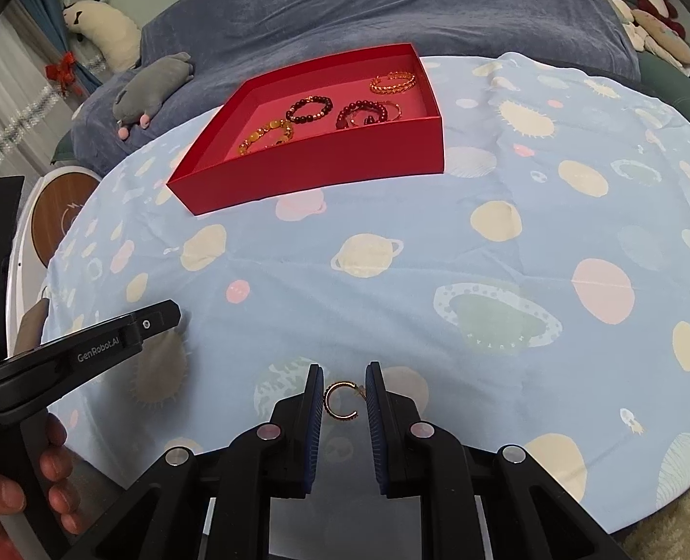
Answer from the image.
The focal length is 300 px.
**Question:** Estimate the real-world distance between the point at <310, 218> and the point at <289, 361>.
**Answer:** It's about 10.8 centimeters.

**Question:** In this picture, how far from the camera is the point at <310, 218>?
**Answer:** It's about 22.2 centimeters away.

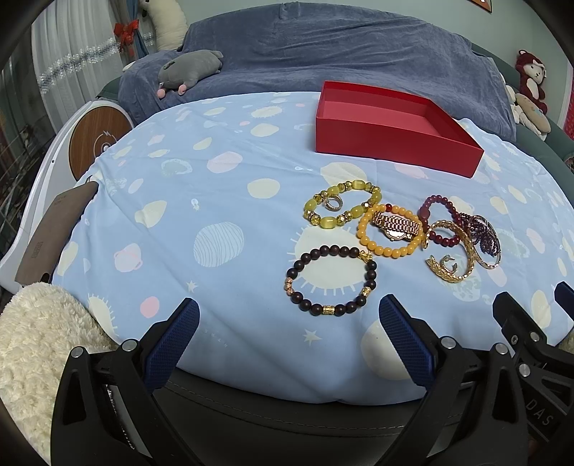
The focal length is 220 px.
**Question:** Estimate the real-world distance between the point at <411, 240> and the point at <243, 418>.
**Answer:** It's about 19.1 centimeters.

**Question:** In this picture, how far from the camera is the point at <171, 243>?
**Answer:** It's about 18.9 centimeters away.

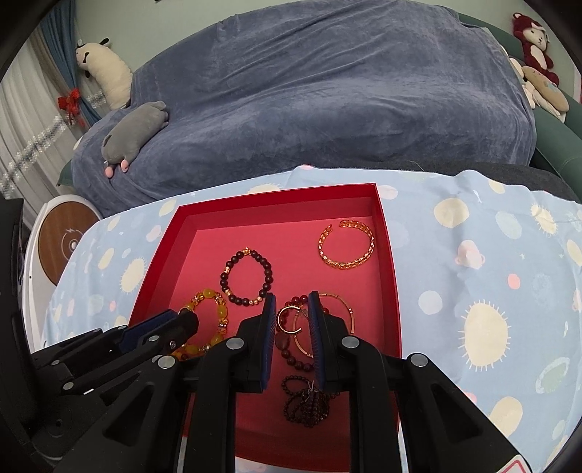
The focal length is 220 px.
**Question:** Estimate the real-world distance between the point at <141, 281> and the point at <224, 71>.
**Answer:** It's about 109.2 centimeters.

**Question:** In this picture, how far from the camera is the point at <224, 71>?
**Answer:** It's about 84.9 centimeters away.

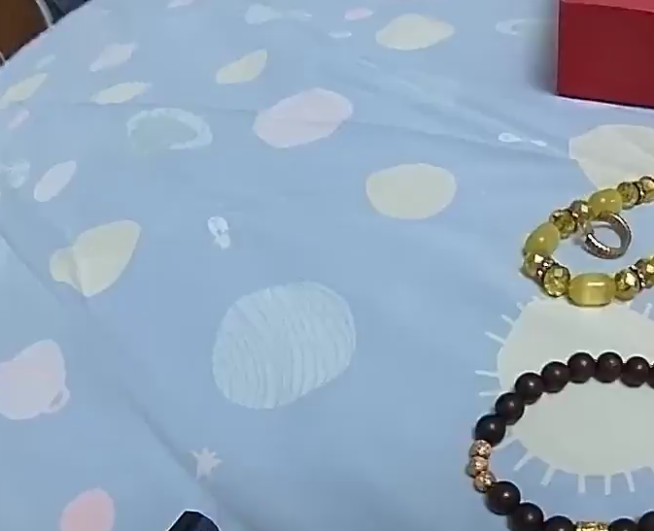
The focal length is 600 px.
**Question:** Estimate the real-world distance between the point at <649, 143> and the point at <603, 241>.
**Answer:** It's about 6.8 centimeters.

**Question:** In this picture, how far from the camera is the point at <603, 241>?
**Answer:** It's about 18.9 centimeters away.

